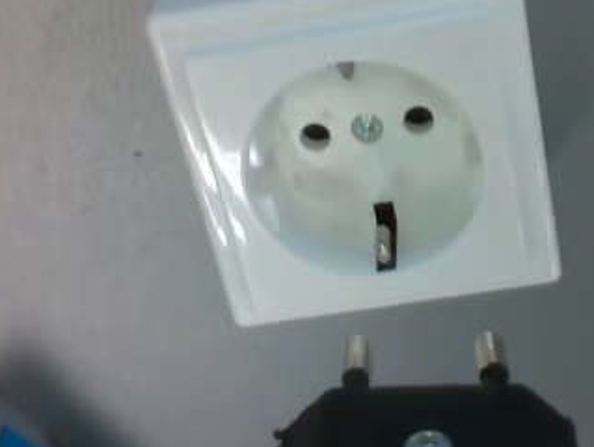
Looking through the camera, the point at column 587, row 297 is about 25.5 cm away.
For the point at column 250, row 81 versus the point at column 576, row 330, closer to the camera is the point at column 250, row 81.
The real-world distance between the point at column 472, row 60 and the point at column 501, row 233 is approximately 3.1 cm.
